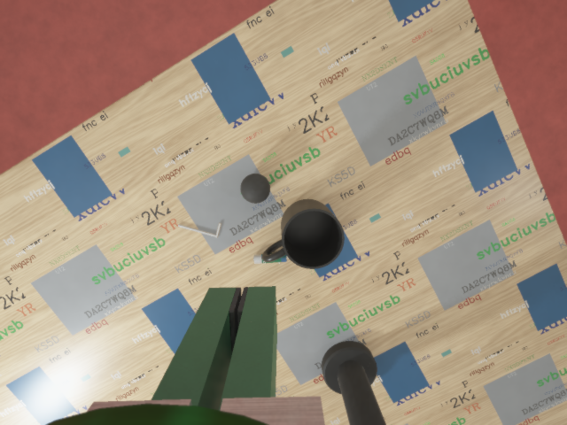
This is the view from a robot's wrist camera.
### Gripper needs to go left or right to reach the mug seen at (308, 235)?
Right.

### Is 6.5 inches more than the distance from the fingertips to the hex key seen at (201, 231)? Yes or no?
No.

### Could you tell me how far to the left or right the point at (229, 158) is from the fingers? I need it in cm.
Left by 6.2 centimeters.

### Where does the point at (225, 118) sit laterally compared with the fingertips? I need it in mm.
Left by 65 millimeters.

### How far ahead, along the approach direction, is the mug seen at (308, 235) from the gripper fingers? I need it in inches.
13.8 inches.

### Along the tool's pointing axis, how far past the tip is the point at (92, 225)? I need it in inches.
13.7 inches.

